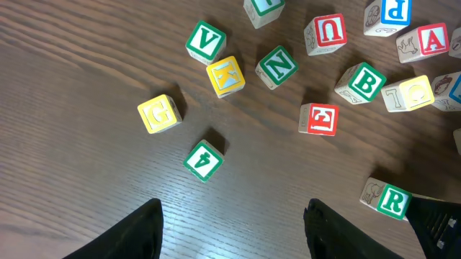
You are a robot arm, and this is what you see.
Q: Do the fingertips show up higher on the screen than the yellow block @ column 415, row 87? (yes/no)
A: No.
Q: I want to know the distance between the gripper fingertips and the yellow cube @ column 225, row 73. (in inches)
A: approx 6.2in
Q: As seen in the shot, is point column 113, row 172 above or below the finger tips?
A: In the shot, point column 113, row 172 is above the finger tips.
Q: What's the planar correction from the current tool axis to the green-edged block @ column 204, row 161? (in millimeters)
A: Shift 27mm to the left and 56mm down.
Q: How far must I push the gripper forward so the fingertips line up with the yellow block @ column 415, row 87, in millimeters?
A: 157mm ahead.
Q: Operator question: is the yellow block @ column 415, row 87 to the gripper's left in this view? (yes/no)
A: No.
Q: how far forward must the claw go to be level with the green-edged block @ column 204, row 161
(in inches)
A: 4.7in from the fingertips.
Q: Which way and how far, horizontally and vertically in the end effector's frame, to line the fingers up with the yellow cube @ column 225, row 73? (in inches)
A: Move 0.3in to the left and 0.9in up.
